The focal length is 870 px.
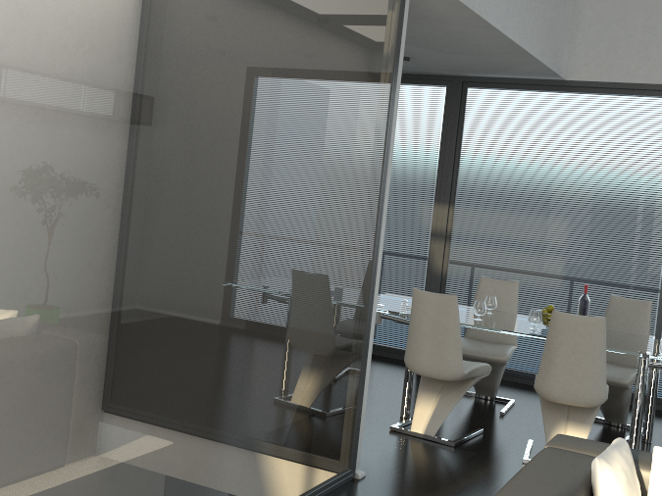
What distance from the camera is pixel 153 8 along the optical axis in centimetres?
283

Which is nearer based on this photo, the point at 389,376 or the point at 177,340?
the point at 177,340

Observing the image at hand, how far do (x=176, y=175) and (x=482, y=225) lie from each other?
5200mm

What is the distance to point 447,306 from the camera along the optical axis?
5516mm

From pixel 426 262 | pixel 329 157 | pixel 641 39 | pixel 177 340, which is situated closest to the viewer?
pixel 177 340

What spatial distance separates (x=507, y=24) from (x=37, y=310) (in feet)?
13.6

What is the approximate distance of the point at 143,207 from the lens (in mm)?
2923

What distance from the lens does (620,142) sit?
7.32 meters

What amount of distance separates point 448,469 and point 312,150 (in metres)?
2.24

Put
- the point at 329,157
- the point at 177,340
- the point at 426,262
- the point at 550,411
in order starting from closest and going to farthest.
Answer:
the point at 177,340
the point at 329,157
the point at 550,411
the point at 426,262

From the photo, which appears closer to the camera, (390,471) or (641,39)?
(390,471)

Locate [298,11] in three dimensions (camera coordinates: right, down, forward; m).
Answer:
(-0.14, -1.00, 3.64)

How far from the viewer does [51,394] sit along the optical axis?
2.66 meters

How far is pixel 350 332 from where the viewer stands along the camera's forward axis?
4.52 meters

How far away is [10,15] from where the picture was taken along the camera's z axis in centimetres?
233

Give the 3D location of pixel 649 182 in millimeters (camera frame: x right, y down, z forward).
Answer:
(2674, -546, 7195)

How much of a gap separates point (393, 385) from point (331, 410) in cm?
276

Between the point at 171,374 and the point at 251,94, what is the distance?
1.12 metres

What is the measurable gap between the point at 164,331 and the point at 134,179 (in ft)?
1.90

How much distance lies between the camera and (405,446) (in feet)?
17.9

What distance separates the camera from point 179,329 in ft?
10.5

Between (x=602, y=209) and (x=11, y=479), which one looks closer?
(x=11, y=479)

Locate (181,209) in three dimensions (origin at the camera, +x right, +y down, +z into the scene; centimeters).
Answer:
(-53, -14, 311)
